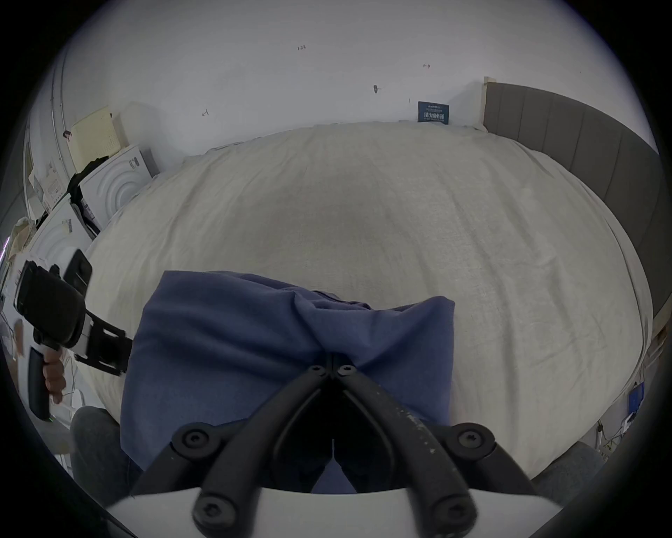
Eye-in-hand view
- What is the true 3D distance from the point at [247, 318] to the point at [209, 242]?
- 15.7 cm
- Seen from the camera, which is farther off, the point at [324, 136] or the point at [247, 318]?
- the point at [324, 136]
- Depth reading at the point at [209, 242]?
- 22.4 cm
- What's the range from the camera to the point at [177, 229]?
- 25.9 cm
- For this image, determine the depth of the point at [399, 339].
- 10.9 cm
- Does the point at [238, 135] or the point at [299, 221] sit farther from the camera?
- the point at [238, 135]
- If you measured straight from the point at [238, 135] to the point at [299, 221] with a ruler, what would you get?
- 111.2 cm
- Based on this photo, what's the distance between the point at [177, 229] and the point at [399, 339]?
- 35.4 cm
